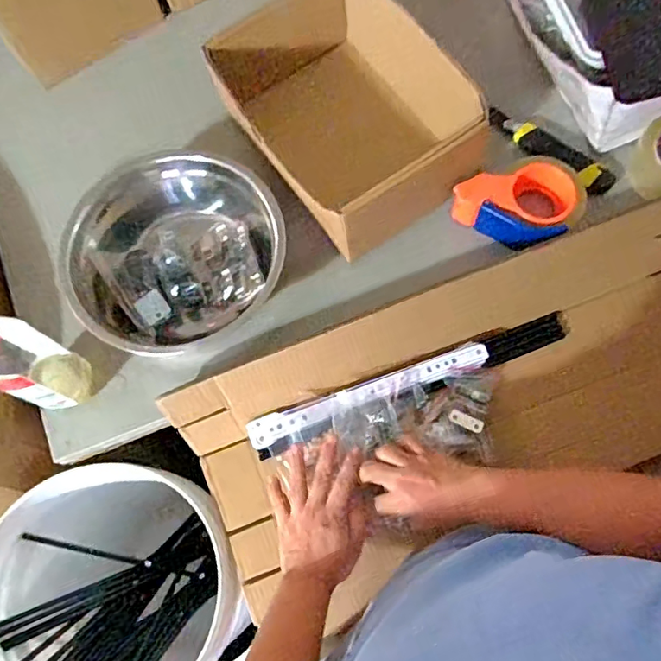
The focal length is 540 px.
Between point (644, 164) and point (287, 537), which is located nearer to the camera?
point (287, 537)

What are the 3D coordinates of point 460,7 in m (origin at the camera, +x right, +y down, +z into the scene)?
(0.190, -0.450, 0.821)

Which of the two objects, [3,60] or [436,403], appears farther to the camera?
[3,60]

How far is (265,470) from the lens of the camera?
0.649m

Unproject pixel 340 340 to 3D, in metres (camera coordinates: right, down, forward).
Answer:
(0.015, 0.018, 0.663)

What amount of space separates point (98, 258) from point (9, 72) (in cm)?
35.3

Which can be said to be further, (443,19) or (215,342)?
(443,19)

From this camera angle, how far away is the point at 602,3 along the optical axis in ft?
2.178

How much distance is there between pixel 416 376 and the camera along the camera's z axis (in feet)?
2.094

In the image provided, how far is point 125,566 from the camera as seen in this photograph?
0.774m

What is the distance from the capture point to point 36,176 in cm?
79.2

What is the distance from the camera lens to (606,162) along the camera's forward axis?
71.4 cm

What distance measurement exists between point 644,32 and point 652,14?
2.0 centimetres

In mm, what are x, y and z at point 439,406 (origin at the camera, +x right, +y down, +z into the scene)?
(135, 98, 643)

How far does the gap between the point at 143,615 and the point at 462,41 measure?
37.27 inches

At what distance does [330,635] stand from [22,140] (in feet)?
2.531

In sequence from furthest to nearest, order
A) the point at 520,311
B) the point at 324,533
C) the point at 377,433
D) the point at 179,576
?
the point at 179,576 → the point at 520,311 → the point at 377,433 → the point at 324,533

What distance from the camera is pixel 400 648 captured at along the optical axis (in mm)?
302

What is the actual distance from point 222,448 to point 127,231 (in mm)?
285

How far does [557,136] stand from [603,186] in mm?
113

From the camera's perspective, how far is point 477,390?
64.5 centimetres

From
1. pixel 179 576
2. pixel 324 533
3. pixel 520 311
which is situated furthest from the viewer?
pixel 179 576

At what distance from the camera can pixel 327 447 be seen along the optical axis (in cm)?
58.5
